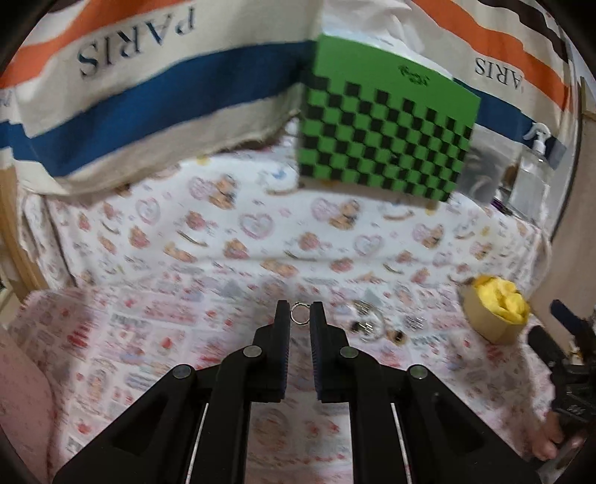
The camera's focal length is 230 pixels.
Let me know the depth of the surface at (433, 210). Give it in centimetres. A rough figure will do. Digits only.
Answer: 24
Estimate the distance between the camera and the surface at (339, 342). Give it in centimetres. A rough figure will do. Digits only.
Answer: 8
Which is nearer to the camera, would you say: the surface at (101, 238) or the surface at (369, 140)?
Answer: surface at (369, 140)
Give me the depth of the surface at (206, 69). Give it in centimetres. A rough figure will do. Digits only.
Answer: 15
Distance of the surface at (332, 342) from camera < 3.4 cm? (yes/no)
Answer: no
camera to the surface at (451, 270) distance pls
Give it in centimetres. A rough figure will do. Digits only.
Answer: 31
